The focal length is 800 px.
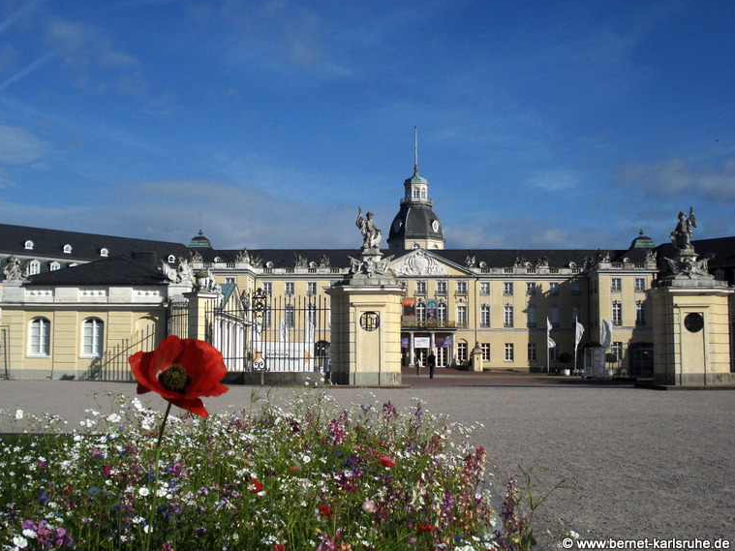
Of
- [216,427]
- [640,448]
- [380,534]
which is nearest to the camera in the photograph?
[380,534]

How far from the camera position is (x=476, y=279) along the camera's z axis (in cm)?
7519

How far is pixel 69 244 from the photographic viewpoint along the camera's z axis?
69.9 meters

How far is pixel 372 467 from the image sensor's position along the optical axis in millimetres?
6412

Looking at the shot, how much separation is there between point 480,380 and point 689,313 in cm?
1850

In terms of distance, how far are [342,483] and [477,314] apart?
70177mm

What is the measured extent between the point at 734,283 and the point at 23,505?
69.3 m

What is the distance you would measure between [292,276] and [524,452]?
2485 inches

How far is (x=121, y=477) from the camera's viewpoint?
17.6 feet

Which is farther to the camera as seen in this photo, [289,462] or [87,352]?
[87,352]

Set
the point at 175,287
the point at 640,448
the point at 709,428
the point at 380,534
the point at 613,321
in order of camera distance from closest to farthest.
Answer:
the point at 380,534 → the point at 640,448 → the point at 709,428 → the point at 175,287 → the point at 613,321

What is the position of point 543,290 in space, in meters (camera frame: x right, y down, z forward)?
(16.54, 1.37, 75.17)

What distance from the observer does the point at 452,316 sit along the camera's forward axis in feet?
244

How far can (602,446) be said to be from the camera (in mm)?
10611

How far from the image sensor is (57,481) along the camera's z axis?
561 centimetres

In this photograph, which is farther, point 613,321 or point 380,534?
point 613,321

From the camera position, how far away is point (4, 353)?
95.2 feet

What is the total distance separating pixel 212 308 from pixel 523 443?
1591cm

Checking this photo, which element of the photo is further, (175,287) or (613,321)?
(613,321)

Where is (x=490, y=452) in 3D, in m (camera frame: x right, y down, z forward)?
(1.52, 2.19, 9.91)

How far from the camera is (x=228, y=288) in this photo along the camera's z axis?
29.3 m

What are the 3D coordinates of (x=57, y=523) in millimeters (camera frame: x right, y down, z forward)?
(-1600, 1280, 4116)

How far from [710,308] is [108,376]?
19.6 m
